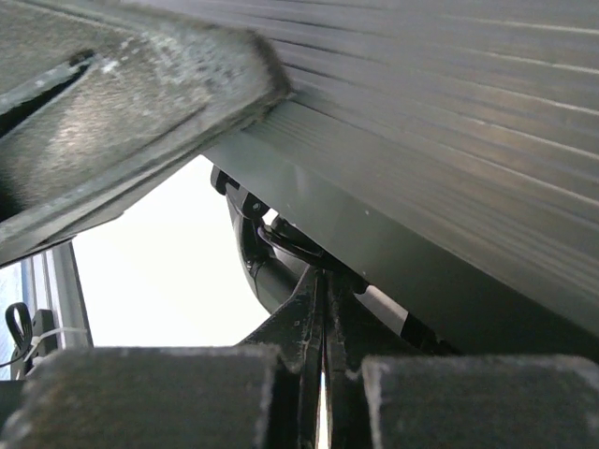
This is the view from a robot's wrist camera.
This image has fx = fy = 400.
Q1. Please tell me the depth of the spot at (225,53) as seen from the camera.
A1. 7.6 cm

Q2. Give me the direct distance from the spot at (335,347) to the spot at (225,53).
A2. 5.9 cm

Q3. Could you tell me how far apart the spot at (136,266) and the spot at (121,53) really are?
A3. 26.2 cm

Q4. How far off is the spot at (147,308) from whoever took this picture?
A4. 29.0 cm

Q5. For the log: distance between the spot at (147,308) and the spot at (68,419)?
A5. 27.7 cm

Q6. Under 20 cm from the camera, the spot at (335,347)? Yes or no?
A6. yes

